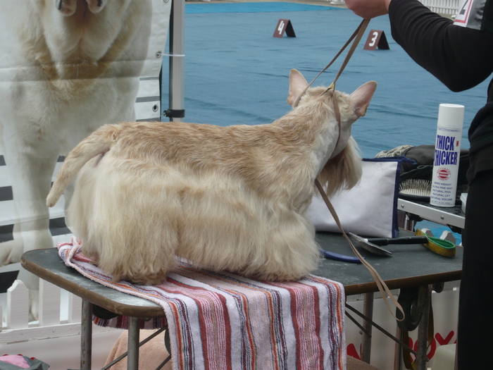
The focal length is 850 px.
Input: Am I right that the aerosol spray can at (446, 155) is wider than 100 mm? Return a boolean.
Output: false
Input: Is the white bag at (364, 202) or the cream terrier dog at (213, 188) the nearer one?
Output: cream terrier dog
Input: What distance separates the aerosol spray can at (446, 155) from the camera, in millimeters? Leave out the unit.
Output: 2207
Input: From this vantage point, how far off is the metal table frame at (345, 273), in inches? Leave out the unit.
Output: 69.1
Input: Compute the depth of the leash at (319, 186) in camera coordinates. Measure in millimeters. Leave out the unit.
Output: 1732
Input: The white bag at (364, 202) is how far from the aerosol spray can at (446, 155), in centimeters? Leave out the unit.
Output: 32.0
